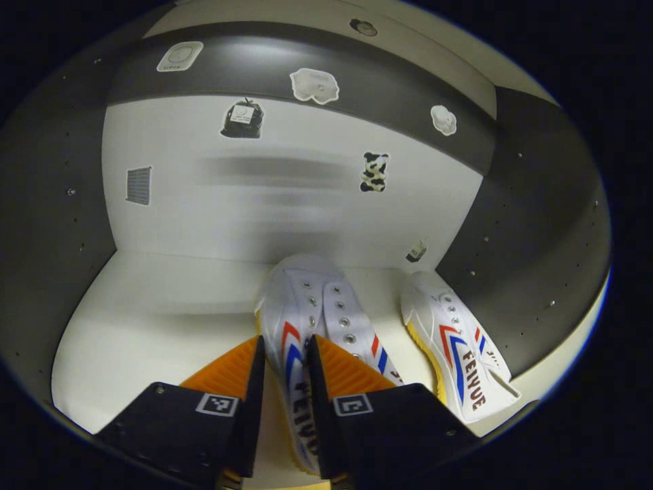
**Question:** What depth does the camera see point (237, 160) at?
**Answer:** Maybe 17.3 centimetres.

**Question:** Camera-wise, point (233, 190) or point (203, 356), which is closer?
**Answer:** Point (203, 356) is nearer.

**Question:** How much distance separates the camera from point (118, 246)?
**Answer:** Maybe 17.6 centimetres.

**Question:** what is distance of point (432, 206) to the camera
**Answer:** Point (432, 206) sits about 26.7 centimetres away.

